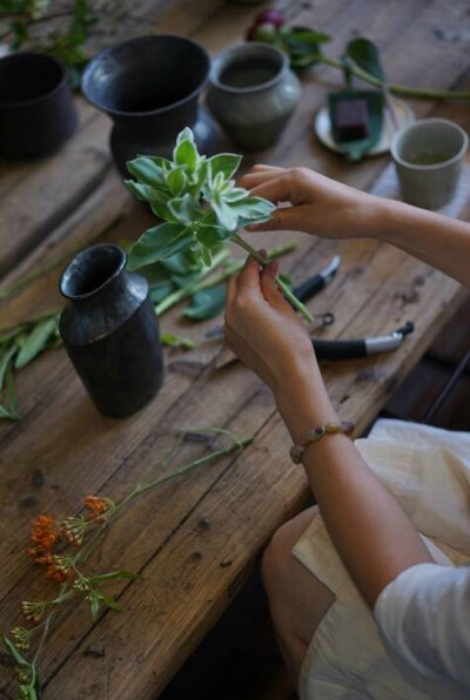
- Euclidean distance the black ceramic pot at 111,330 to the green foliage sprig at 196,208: 0.17 m
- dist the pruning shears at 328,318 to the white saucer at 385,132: 0.31 m
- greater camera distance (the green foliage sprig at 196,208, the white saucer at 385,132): the white saucer
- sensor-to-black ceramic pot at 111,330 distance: 1.35 m
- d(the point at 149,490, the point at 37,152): 0.58 m
